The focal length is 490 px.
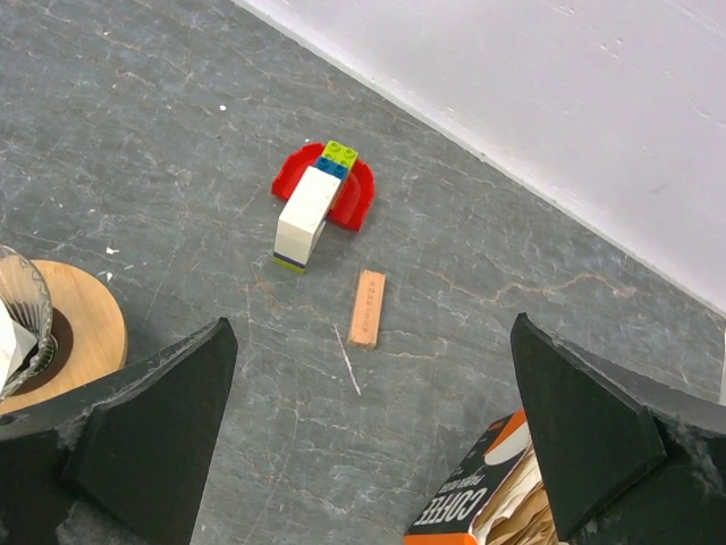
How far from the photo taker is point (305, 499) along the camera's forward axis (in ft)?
1.270

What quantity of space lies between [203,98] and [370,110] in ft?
0.626

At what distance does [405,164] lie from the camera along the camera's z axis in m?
0.568

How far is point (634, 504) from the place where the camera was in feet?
0.257

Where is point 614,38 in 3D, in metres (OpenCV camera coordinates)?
(0.238, -0.222, 0.455)

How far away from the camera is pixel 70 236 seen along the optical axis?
43.8 centimetres

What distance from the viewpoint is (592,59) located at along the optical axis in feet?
1.572

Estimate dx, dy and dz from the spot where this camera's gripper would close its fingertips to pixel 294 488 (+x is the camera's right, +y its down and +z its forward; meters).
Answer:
(-0.057, 0.154, 0.239)

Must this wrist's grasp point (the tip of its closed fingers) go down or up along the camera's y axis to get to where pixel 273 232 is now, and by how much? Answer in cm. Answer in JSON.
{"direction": "up", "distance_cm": 5.7}

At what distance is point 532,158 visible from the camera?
594 mm

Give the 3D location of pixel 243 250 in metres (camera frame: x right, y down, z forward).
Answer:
(-0.114, -0.021, 0.471)

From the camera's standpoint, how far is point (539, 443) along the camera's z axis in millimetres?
124

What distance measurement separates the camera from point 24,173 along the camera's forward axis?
455 mm

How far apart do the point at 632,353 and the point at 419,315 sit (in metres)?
0.246

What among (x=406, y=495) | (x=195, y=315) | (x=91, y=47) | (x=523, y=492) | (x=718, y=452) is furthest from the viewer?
(x=91, y=47)

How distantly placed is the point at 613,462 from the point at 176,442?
0.287 ft

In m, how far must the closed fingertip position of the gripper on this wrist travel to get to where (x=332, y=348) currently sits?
0.304

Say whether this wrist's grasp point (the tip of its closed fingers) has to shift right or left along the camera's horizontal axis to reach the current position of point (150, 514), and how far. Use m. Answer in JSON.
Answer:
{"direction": "left", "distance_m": 0.044}

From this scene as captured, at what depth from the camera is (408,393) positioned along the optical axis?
44.5 centimetres

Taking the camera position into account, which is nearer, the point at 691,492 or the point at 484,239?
the point at 691,492

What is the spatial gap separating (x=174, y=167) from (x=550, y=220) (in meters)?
0.425

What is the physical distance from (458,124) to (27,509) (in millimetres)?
610

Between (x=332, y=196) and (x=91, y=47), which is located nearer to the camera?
(x=332, y=196)

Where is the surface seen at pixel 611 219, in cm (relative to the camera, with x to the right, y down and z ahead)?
(30.5, -6.5, 59.0)

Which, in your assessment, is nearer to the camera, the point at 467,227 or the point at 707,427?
the point at 707,427

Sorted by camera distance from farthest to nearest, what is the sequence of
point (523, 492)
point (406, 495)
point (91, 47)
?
point (91, 47), point (406, 495), point (523, 492)

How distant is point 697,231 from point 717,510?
0.597 metres
